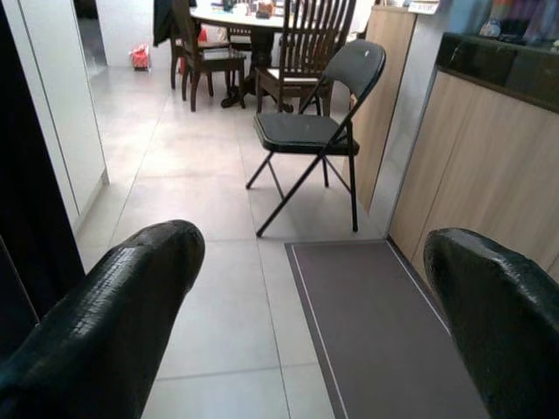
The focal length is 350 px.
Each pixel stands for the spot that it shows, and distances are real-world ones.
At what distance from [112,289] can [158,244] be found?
0.02 metres

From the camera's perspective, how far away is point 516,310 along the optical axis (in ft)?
0.22

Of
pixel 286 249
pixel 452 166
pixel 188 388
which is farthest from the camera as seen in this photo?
pixel 286 249

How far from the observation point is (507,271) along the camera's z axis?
7.1 centimetres

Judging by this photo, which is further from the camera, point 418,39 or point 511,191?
point 418,39

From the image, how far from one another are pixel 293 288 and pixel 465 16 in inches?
39.79

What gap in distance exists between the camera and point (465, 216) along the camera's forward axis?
3.453 ft

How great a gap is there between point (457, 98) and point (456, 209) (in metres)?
0.34

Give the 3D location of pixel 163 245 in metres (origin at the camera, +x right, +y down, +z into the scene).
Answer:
(-0.027, 0.008, 0.081)

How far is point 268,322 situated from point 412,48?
1.07m

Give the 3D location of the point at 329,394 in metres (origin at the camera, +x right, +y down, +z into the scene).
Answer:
(0.127, 0.477, 0.899)

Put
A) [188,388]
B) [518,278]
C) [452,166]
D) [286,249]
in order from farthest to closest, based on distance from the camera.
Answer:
[286,249] → [452,166] → [188,388] → [518,278]

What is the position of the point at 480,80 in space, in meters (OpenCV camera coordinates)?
(0.559, -0.359, 0.967)

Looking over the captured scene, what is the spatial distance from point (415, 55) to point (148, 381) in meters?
1.39

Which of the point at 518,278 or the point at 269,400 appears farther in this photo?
the point at 269,400

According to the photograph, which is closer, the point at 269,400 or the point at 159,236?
the point at 159,236

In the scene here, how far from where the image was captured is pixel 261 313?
109.1 centimetres

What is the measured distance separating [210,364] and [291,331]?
251mm

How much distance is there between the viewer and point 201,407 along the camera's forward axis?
836 millimetres

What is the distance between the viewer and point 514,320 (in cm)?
6.6

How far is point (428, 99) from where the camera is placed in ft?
3.89

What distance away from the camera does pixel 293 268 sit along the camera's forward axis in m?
1.28

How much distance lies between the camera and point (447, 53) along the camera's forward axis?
3.547 feet
